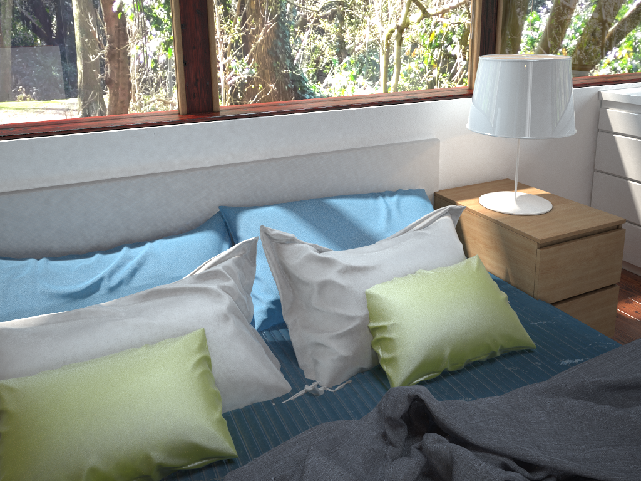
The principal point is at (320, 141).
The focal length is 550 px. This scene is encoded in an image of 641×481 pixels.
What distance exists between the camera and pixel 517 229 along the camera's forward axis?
6.35 feet

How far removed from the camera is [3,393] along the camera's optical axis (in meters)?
1.19

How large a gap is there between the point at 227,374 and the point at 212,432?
0.19 m

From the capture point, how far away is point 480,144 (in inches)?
97.6

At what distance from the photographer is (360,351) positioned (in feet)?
4.86

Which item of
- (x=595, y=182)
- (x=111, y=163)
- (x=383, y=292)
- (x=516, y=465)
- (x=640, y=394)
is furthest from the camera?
(x=595, y=182)

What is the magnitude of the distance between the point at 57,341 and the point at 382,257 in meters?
0.90

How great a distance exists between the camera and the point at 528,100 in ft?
6.36

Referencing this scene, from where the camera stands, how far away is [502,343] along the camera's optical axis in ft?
4.95

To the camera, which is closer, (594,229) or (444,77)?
(594,229)

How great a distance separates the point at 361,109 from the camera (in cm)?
218

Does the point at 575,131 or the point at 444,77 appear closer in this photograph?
the point at 575,131

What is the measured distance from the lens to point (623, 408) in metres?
1.19

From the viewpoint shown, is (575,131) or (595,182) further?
(595,182)

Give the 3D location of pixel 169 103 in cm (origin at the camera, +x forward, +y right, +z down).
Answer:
(200, -55, -14)

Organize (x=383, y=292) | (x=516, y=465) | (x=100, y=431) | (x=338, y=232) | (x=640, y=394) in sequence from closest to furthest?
(x=516, y=465), (x=100, y=431), (x=640, y=394), (x=383, y=292), (x=338, y=232)

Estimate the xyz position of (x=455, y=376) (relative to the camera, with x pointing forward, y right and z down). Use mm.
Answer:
(1483, 366, 637)

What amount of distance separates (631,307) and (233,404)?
6.19ft

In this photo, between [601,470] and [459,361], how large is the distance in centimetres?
49

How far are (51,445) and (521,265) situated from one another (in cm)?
152

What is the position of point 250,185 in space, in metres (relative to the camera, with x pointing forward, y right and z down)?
(2.00, -0.26, 0.16)

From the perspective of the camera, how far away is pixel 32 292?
1492mm

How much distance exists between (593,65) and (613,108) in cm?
30
